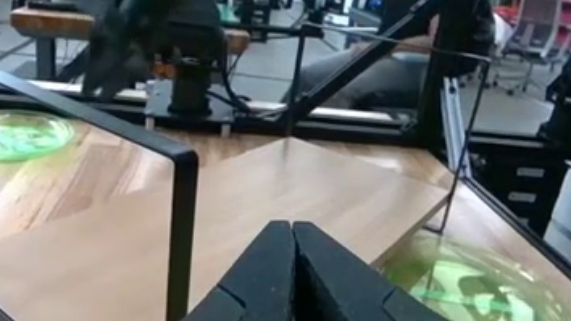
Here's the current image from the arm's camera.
<question>Depth order question: does pixel (205, 33) come after pixel (315, 297) going away from the camera?
Options: No | Yes</question>
<answer>Yes</answer>
<question>Pixel (231, 129) — depth?
Options: 15.2 inches | 58.1 inches | 29.7 inches</question>
<answer>29.7 inches</answer>
<question>Pixel (112, 189) or pixel (263, 120), farther from camera?
Options: pixel (263, 120) | pixel (112, 189)</question>
<answer>pixel (263, 120)</answer>
<question>Estimate the real-world distance between pixel (112, 189) and pixel (263, 120).
Options: 103.3 inches | 11.2 inches | 49.3 inches | 23.5 inches</question>
<answer>11.2 inches</answer>
<question>So how far away from us is pixel (216, 39) in this picture?
Options: 27.3 inches | 122.0 inches | 12.9 inches | 57.7 inches</question>
<answer>27.3 inches</answer>
<question>Need depth of pixel (283, 120) from the camera.
Options: 15.1 inches | 30.7 inches</question>
<answer>30.7 inches</answer>
<question>Measure how far pixel (216, 39) and pixel (205, 33) are from each other.</question>
<answer>0.7 inches.</answer>
